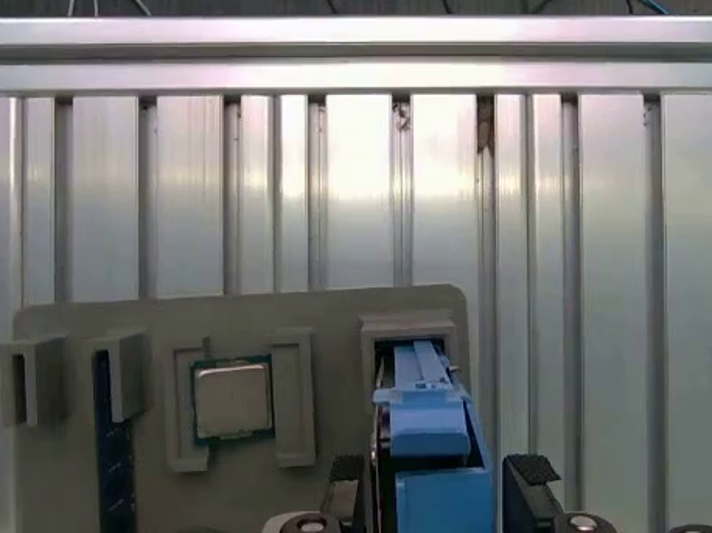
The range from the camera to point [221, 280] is 29.4 centimetres.
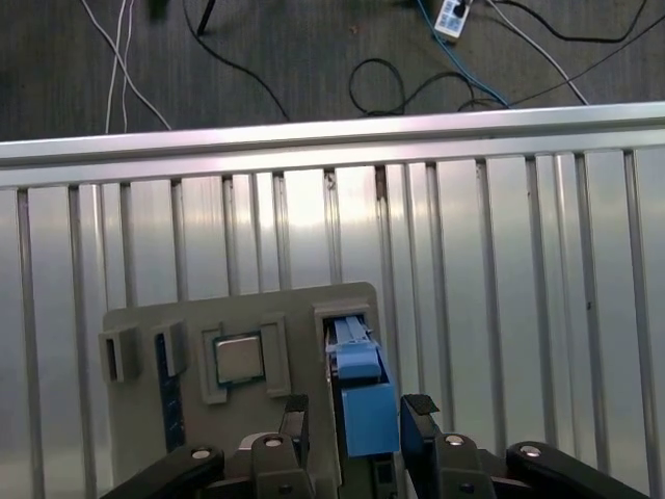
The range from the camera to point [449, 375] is 32.2 centimetres.
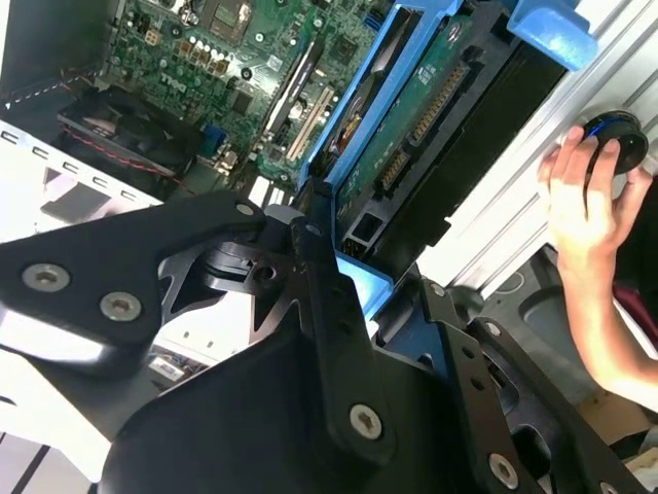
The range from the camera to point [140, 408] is 6.1 centimetres.
